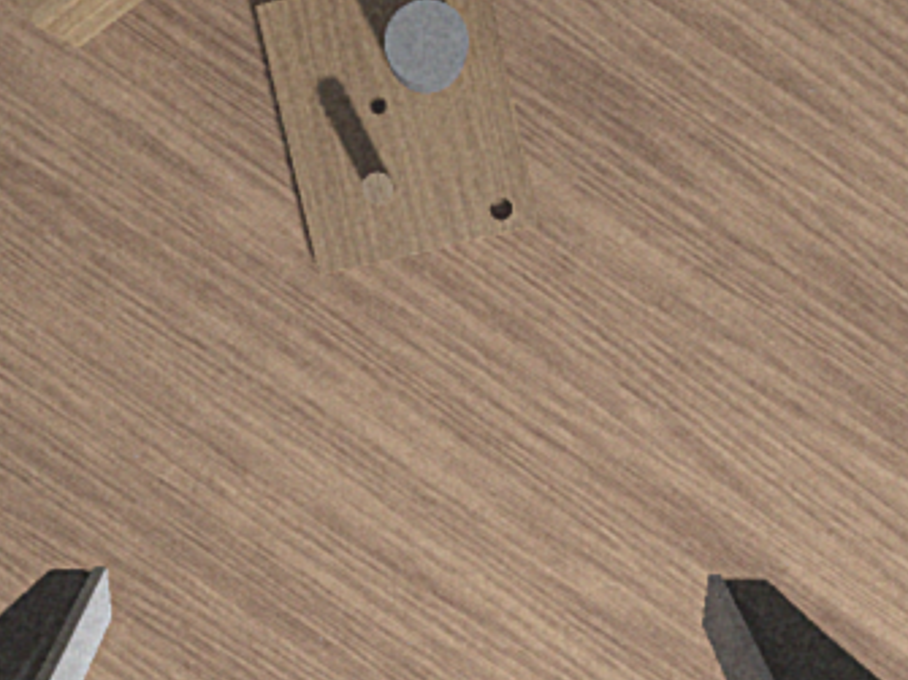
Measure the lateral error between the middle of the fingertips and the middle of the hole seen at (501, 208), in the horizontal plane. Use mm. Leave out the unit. 54
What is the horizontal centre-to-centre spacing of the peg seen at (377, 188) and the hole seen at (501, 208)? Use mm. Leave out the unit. 52
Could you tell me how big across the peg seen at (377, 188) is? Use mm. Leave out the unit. 12
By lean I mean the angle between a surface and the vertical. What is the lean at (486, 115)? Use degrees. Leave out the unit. 90
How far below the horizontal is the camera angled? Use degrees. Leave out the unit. 83
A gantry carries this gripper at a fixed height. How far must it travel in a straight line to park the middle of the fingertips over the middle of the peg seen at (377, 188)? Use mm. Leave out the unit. 51
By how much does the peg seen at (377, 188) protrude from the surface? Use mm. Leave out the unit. 45
